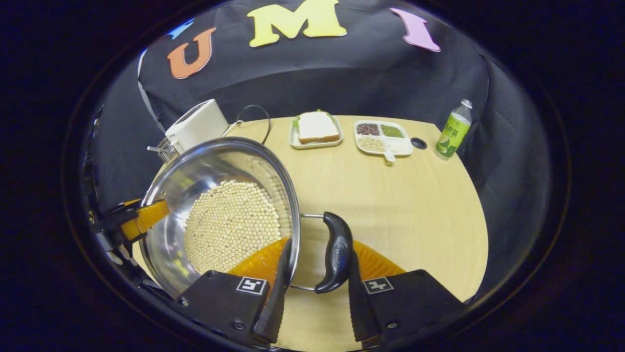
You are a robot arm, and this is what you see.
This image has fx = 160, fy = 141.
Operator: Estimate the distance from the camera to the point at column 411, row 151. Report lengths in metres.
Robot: approximately 0.36 metres
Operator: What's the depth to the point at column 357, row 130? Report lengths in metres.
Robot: approximately 0.43 metres
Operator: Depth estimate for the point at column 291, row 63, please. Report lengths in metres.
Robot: approximately 0.43 metres
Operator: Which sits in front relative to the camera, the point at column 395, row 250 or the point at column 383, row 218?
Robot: the point at column 395, row 250
